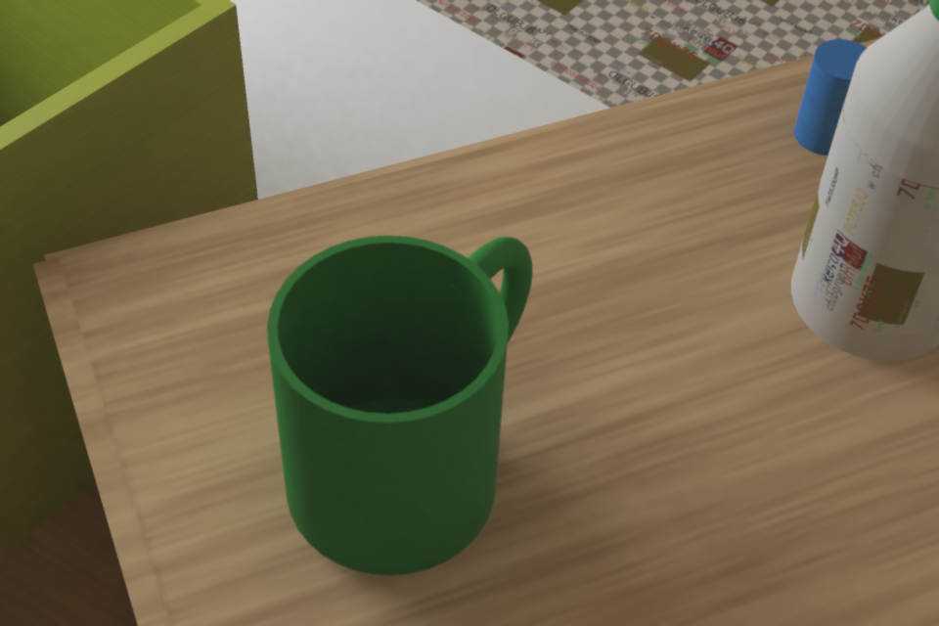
The 3D distance between point (519, 94) and point (813, 334) comes to 392 millimetres.
For the cylinder at pixel (826, 94) versus the mug at pixel (392, 359), the deeper object is the cylinder.
Looking through the camera, point (486, 86) is about 902 millimetres away.
